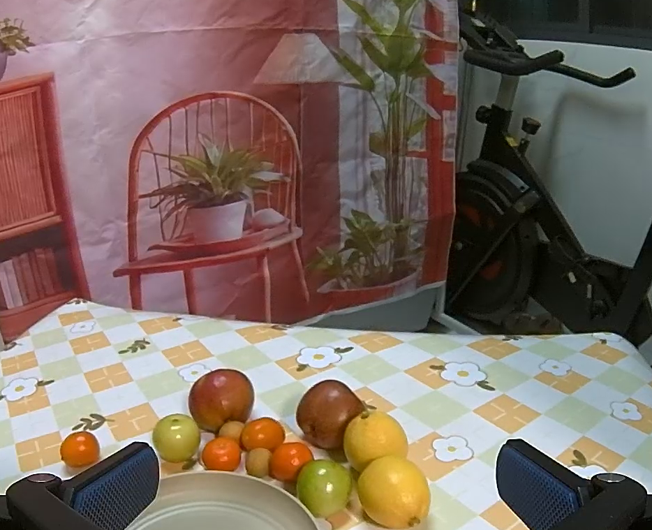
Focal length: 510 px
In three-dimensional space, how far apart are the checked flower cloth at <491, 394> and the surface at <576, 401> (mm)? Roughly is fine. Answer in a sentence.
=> Measured point to point, the checked flower cloth at <491, 394> and the surface at <576, 401> are 111mm apart.
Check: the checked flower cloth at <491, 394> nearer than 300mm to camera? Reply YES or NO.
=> NO
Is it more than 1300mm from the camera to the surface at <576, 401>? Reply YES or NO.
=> NO
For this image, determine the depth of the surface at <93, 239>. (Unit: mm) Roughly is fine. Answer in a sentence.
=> In this image, the depth of the surface at <93, 239> is roughly 1113mm.
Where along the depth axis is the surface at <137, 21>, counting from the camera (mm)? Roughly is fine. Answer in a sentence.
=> The camera sees the surface at <137, 21> at a depth of 1017mm.
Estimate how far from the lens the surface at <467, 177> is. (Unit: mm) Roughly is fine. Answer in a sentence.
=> Seen from the camera, the surface at <467, 177> lies at a depth of 1679mm.
